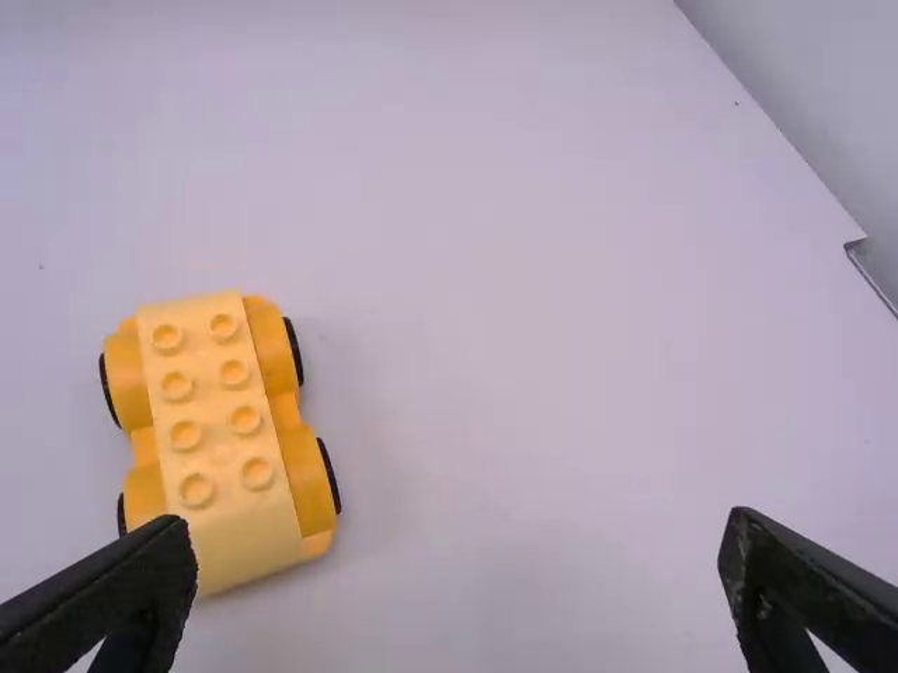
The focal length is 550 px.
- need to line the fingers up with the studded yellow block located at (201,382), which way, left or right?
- Left
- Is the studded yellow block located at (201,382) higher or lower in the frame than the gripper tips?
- Higher
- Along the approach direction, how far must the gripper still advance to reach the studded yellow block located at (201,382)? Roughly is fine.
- 7 cm
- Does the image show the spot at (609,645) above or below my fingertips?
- Below
